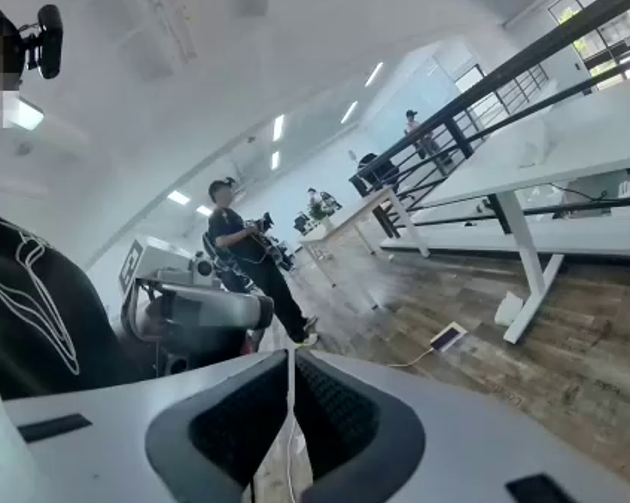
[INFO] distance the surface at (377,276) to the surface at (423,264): 56 centimetres.
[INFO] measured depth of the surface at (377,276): 250 centimetres.
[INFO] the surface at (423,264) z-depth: 208 centimetres.
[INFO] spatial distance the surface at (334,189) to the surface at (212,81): 386 centimetres.
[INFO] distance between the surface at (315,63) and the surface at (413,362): 366 centimetres.
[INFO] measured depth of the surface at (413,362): 119 centimetres.
